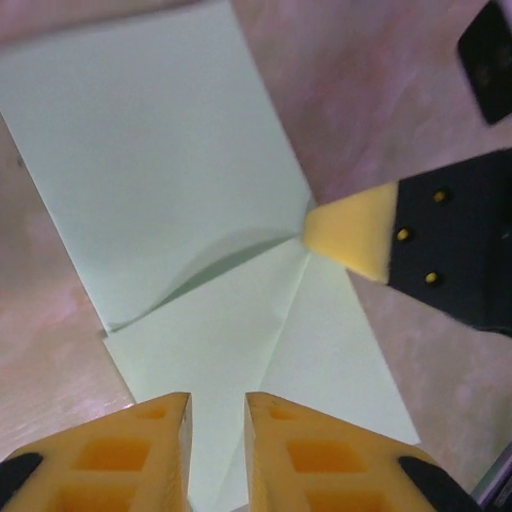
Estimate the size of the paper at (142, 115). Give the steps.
Physical span ~ 10.1 cm
Endpoints: (101, 27), (212, 262)
Apparent span = sqrt((212 - 101)**2 + (262 - 27)**2) = 260 px
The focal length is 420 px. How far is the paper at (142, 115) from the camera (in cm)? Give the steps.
Distance = focal length * physical span / apparent span = 420 * 10.1 / 260 = 16.3 cm
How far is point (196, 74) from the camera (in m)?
0.177
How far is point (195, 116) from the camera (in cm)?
17.7
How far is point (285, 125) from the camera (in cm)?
20.4
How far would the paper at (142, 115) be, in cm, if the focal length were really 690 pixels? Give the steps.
Distance = focal length * physical span / apparent span = 690 * 10.1 / 260 = 26.8 cm
